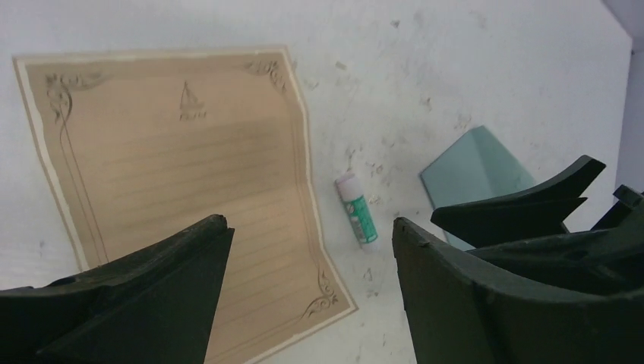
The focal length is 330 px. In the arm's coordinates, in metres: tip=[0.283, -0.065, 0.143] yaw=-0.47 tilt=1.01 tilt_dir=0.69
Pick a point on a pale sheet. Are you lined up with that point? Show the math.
Pale sheet: pixel (171, 132)
Spot straight below the gripper: (224, 206)
Error right in the picture: about -0.042 m
Error up in the picture: about 0.057 m
Picture right, in the arm's axes = (cos(yaw), sin(yaw)) = (cos(-0.47), sin(-0.47)) = (0.892, -0.453)
Picture up, in the arm's axes = (-sin(yaw), cos(yaw)) = (0.453, 0.892)
Move = error right * picture right + error up * picture up = -0.042 * (0.892, -0.453) + 0.057 * (0.453, 0.892) = (-0.012, 0.070) m
Target = tip + move = (0.283, -0.065) + (-0.012, 0.070) = (0.271, 0.005) m
Length of the move = sqrt((-0.012)^2 + 0.070^2) = 0.071 m
Lined up (within 0.02 m)? 0.071 >= 0.02, so no
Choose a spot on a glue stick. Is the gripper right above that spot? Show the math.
Glue stick: pixel (347, 183)
Spot straight below the gripper: (224, 206)
Error right in the picture: about 0.112 m
Error up in the picture: about 0.020 m
Picture right, in the arm's axes = (cos(yaw), sin(yaw)) = (cos(-0.47), sin(-0.47)) = (0.892, -0.453)
Picture up, in the arm's axes = (-sin(yaw), cos(yaw)) = (0.453, 0.892)
Move = error right * picture right + error up * picture up = 0.112 * (0.892, -0.453) + 0.020 * (0.453, 0.892) = (0.109, -0.033) m
Target = tip + move = (0.283, -0.065) + (0.109, -0.033) = (0.392, -0.098) m
Length of the move = sqrt(0.109^2 + (-0.033)^2) = 0.114 m
Lined up (within 0.02 m)? 0.114 >= 0.02, so no
